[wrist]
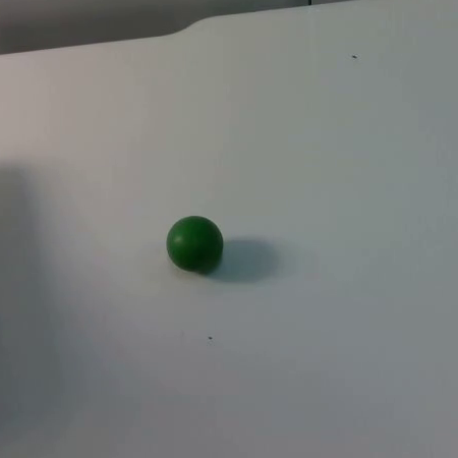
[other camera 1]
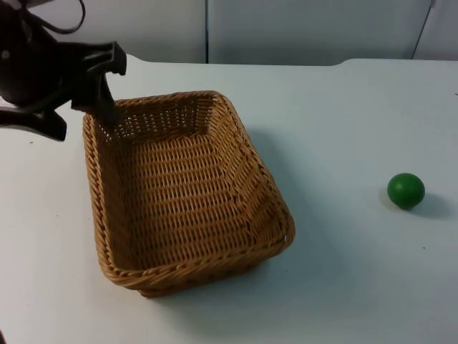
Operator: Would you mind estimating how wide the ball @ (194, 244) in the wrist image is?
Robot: 4.2 cm
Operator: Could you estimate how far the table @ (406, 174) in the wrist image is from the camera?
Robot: 54.6 cm
